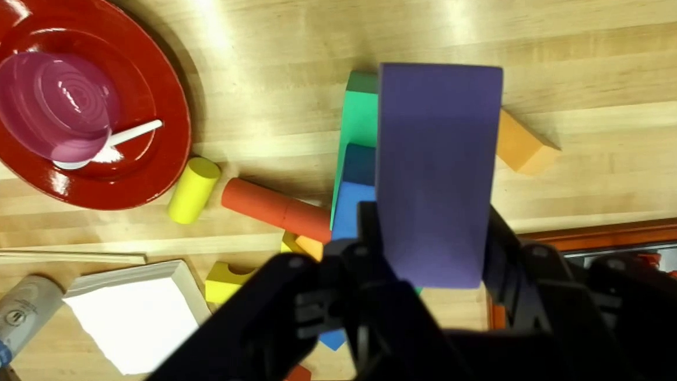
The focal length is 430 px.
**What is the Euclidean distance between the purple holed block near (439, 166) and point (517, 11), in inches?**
My estimate is 13.3 inches.

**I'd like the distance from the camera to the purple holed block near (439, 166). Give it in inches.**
Somewhere near 5.4 inches.

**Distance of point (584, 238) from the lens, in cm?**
Maybe 49.7 centimetres.

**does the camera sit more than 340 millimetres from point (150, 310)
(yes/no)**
Yes.

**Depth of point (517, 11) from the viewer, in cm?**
About 40.0 centimetres.

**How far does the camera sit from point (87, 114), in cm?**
Point (87, 114) sits about 48.6 centimetres away.

